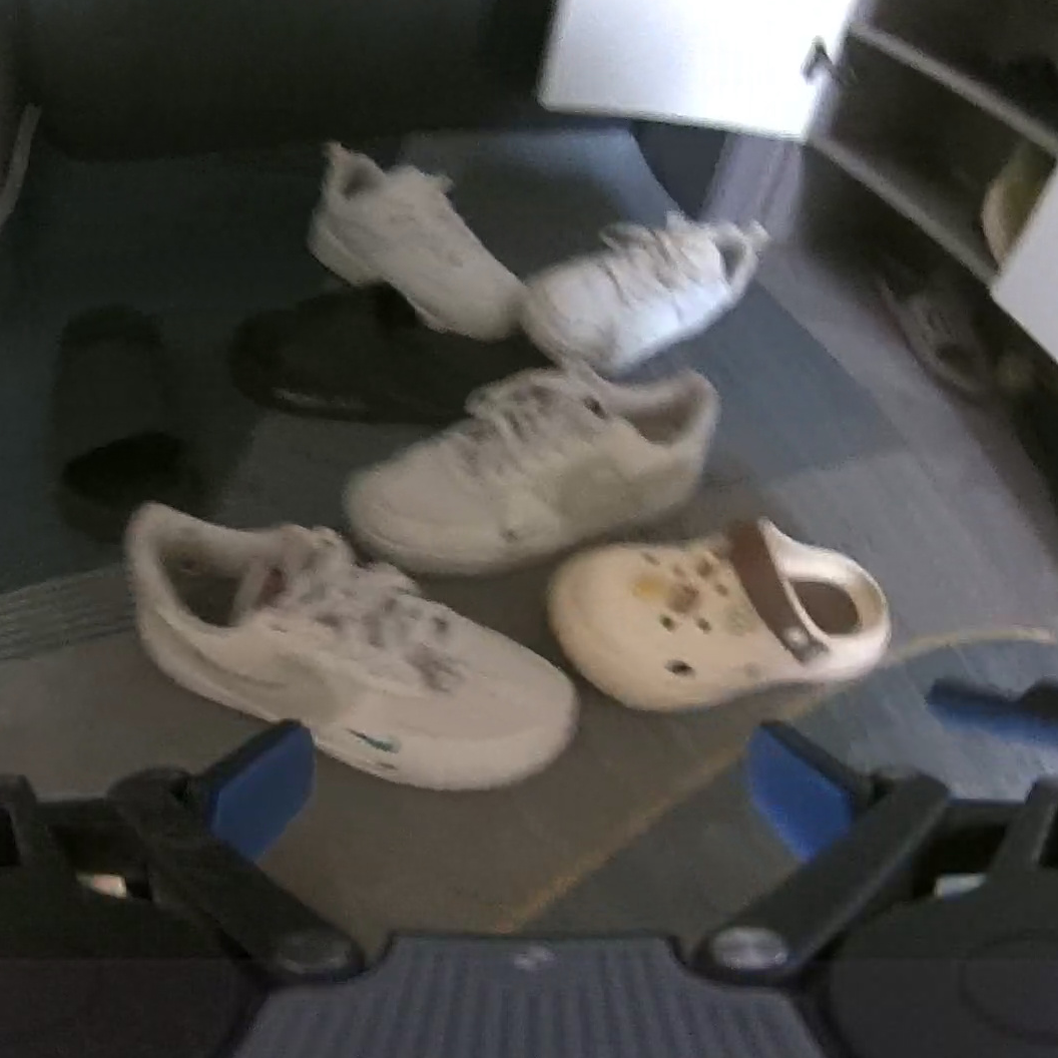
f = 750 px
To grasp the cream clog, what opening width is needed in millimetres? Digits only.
113

